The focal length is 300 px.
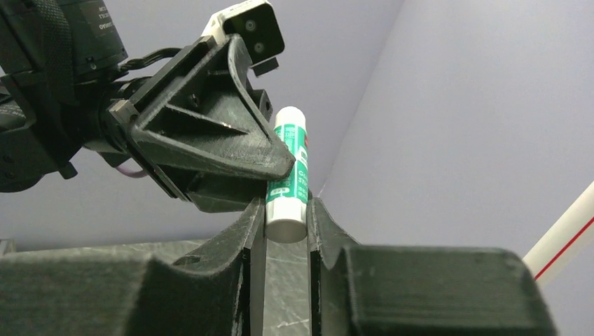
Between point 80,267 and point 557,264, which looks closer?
point 80,267

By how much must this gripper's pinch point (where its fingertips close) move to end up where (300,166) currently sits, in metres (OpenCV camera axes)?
(0.005, -0.019, -0.007)

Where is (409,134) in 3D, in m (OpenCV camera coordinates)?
(0.243, -0.074, 0.689)

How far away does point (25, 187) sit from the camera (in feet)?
0.741

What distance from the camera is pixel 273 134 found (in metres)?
0.146

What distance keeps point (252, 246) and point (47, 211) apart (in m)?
0.725

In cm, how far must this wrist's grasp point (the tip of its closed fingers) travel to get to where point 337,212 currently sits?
74.4

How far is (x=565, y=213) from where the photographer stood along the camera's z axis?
25.4 centimetres

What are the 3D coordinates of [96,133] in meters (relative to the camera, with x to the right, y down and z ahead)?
(-0.146, -0.024, 0.213)

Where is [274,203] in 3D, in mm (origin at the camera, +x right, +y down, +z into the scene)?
(-11, 15, 126)

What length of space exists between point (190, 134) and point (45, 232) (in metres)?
0.686

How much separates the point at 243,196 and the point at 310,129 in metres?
0.649

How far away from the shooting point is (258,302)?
0.095m

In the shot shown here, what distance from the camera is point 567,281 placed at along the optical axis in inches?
17.17

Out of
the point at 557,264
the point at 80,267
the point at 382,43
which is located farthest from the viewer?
the point at 382,43

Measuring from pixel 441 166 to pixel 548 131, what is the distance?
0.186 metres

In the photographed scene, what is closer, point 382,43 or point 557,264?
point 557,264

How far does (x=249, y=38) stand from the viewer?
24.0 centimetres

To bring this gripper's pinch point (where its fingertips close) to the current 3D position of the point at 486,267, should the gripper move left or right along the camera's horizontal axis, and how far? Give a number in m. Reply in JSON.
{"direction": "right", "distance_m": 0.026}

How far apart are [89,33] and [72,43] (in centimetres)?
1.2

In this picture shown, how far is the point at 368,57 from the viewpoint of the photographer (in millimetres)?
763

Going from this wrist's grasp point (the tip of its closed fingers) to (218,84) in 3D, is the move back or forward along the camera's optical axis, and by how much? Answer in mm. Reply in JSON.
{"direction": "forward", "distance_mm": 33}

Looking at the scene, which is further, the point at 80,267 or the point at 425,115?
the point at 425,115

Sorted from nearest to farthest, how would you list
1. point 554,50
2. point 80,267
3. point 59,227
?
point 80,267, point 554,50, point 59,227

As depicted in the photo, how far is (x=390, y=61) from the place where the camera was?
747 mm

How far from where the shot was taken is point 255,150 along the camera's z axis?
142mm

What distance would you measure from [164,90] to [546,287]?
57.7cm
